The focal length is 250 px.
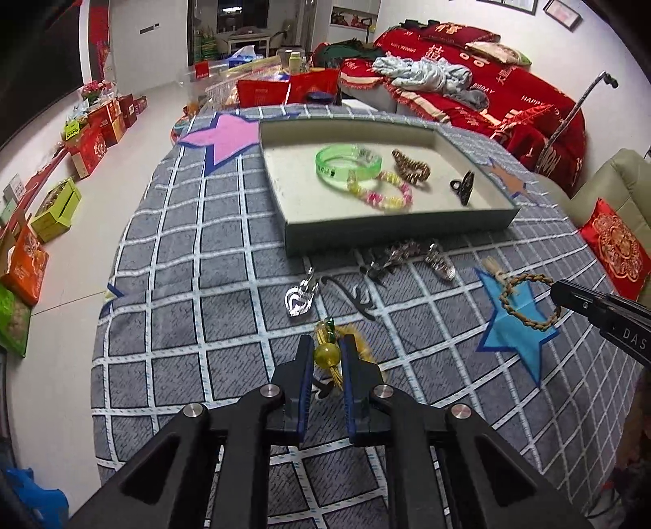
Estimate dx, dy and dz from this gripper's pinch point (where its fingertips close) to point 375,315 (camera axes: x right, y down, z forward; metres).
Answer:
(0.034, -0.009, 0.045)

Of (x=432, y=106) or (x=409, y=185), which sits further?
(x=432, y=106)

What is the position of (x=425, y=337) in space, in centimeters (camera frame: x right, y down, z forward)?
(7.1, 4.3, 17.0)

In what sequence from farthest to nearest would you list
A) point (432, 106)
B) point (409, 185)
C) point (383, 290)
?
point (432, 106)
point (409, 185)
point (383, 290)

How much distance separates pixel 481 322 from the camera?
0.183 m

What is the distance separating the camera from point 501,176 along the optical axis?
371 millimetres

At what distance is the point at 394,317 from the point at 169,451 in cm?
16.0

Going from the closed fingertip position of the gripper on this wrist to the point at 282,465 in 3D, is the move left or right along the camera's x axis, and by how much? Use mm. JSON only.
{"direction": "left", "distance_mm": 26}

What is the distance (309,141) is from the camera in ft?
1.007

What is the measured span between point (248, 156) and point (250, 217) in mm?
121

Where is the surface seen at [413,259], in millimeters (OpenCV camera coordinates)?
(74, -17, 212)

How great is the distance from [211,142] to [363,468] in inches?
16.09

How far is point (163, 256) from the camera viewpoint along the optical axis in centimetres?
18.1

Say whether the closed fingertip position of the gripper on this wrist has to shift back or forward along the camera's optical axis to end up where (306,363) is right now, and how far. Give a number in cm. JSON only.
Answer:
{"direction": "back", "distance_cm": 3.9}

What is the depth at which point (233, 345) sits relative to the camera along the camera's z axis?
150mm

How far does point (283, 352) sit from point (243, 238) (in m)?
0.103

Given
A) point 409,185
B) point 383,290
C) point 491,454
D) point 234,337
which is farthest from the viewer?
point 409,185

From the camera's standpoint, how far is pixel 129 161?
1225 millimetres

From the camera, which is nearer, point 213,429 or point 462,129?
point 213,429

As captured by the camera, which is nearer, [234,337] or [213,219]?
[234,337]

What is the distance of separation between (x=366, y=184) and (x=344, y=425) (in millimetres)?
232

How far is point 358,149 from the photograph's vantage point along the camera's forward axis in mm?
280

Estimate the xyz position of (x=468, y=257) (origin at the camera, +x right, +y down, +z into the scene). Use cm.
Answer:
(14.0, -2.1, 22.3)

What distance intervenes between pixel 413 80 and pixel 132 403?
5.867ft

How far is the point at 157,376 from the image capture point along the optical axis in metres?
0.129

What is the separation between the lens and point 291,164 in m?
0.270

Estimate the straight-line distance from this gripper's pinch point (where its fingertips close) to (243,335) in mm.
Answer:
61
